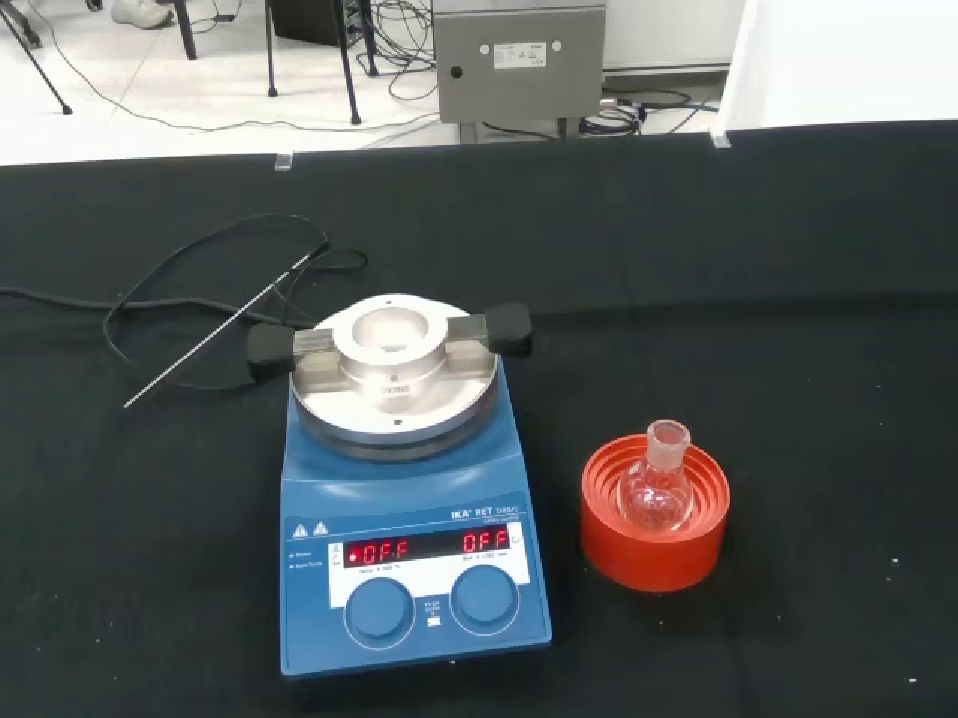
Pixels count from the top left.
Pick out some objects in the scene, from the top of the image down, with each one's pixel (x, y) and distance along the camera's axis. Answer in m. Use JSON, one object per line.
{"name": "grey metal box", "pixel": [499, 60], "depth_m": 2.276}
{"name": "blue hotplate stirrer", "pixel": [407, 524], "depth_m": 0.569}

